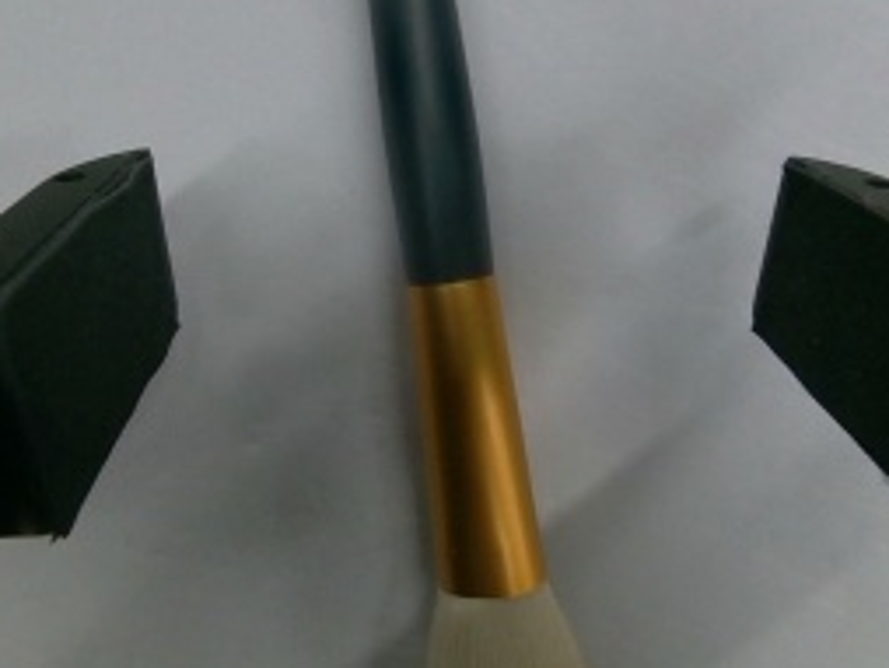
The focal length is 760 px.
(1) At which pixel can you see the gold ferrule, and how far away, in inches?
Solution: column 477, row 431, 4.1 inches
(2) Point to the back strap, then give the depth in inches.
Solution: No back strap visible
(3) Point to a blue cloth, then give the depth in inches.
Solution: Can't see any blue cloth
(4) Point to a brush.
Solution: column 442, row 166
